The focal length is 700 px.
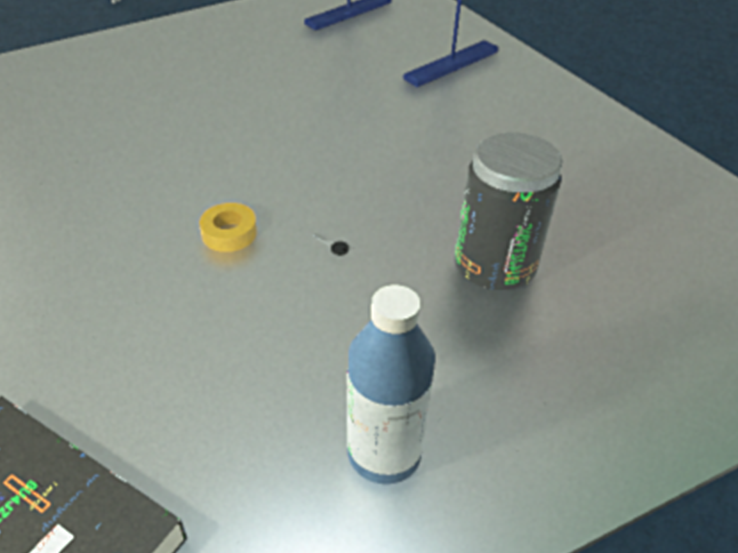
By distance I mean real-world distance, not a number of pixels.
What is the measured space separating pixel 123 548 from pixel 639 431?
0.413m

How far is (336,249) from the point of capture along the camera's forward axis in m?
0.736

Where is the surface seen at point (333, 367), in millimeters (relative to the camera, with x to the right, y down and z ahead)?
(-32, 82, 626)

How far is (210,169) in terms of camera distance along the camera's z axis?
84.3 centimetres

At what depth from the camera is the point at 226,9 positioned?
1179mm

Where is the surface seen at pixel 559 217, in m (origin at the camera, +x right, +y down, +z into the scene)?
(0.206, -0.063, 0.788)

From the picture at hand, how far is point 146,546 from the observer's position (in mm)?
465

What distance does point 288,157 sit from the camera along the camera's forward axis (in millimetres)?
864

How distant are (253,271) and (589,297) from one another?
0.333 metres

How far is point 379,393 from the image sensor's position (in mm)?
464

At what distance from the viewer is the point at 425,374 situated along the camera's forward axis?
467 mm

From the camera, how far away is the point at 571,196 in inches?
32.12

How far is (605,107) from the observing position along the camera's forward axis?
3.138 ft

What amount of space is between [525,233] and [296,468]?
29.3 centimetres

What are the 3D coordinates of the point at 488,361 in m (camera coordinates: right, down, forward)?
(0.106, 0.077, 0.636)
